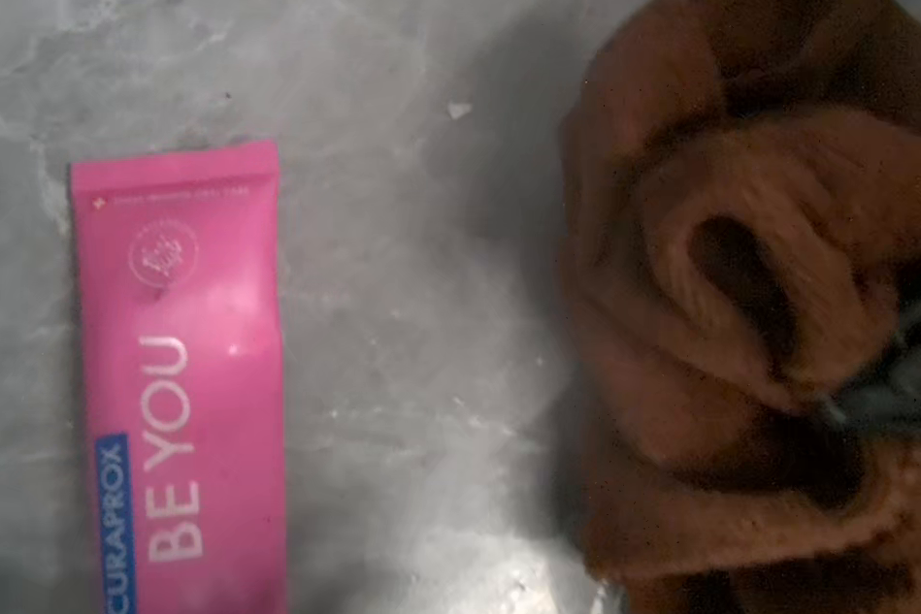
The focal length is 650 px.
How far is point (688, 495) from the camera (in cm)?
12.1
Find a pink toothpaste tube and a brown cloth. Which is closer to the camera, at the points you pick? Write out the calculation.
Pink toothpaste tube: at (178, 218), depth ≈ 13.1 cm
Brown cloth: at (767, 158), depth ≈ 9.7 cm
Compare the depths: 9.7 < 13.1
Closer to the camera: brown cloth
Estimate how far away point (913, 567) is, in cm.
11.5
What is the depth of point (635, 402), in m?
0.123
